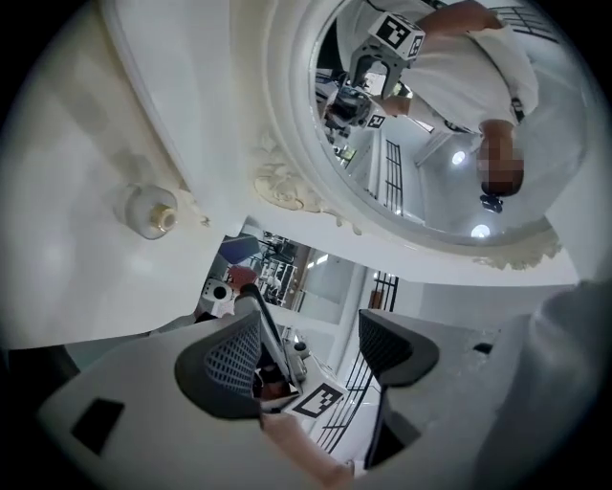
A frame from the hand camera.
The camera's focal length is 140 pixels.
### The surface at (230, 278) is how far from the camera? No need to be exact.
2.5 m

### I'd like the distance from the camera to the surface at (346, 317). No need to be exact.
2.4 m

### Give an estimate of the distance between the surface at (187, 182) and the surface at (392, 298). No need to be exact.
3.6 m

### Which lies at a shorter distance from the camera: the surface at (392, 298) or the surface at (328, 161)?
the surface at (328, 161)

### How far into the scene is the surface at (351, 300), counting from the camera? No need to be exact.
2.6 m

### How far off is the surface at (346, 317) from the surface at (370, 361)? No need to be exact.
2.8 m

### From the camera's viewpoint, is the surface at (187, 182) closer in than the surface at (370, 361)? True or false?
false

### Q: distance between the surface at (328, 161) and the surface at (230, 278)? No need to be exact.
2.8 m

